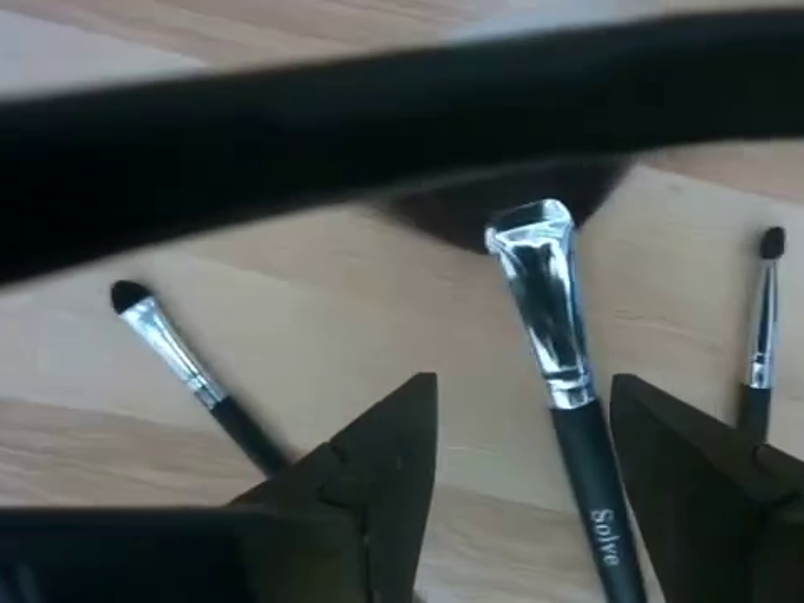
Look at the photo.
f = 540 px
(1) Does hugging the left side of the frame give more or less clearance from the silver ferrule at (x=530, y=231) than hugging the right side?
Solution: More
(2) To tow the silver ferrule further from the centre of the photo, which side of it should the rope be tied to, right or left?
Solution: Right
